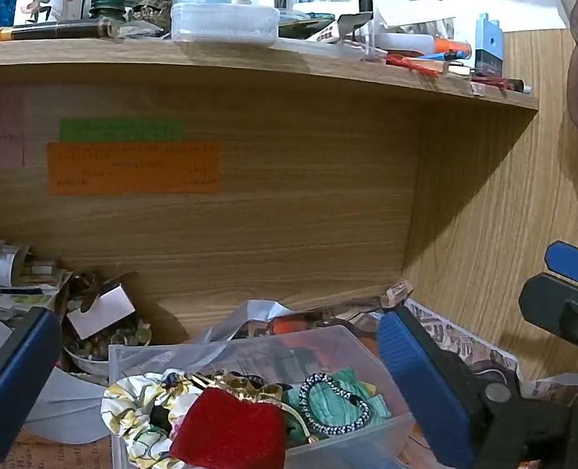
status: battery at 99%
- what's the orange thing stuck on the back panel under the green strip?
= a paper note with writing
- Tell me how far into the scene the point at (181,354) sits, measured from the camera. Use mm. Digits only.
= 354
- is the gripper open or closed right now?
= open
- Would you say the point at (194,53) lies more than 350 mm from where the camera is?
= No.
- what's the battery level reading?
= The battery is at 99%.
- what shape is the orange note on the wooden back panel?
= It's a wide rectangle.
- is the camera less than 490 mm away from the red velvet pouch @ (230,435)
= Yes.
